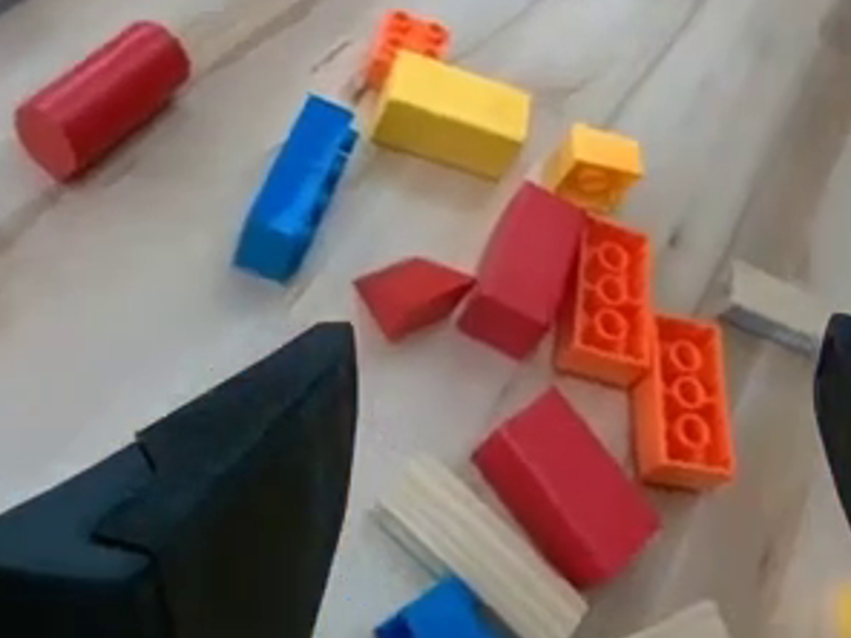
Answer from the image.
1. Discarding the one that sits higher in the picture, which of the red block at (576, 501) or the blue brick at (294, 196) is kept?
the red block
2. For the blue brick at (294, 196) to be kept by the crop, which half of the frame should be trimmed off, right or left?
right
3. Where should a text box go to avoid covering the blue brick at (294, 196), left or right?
right
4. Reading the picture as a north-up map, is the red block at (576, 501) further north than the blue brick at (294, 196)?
no
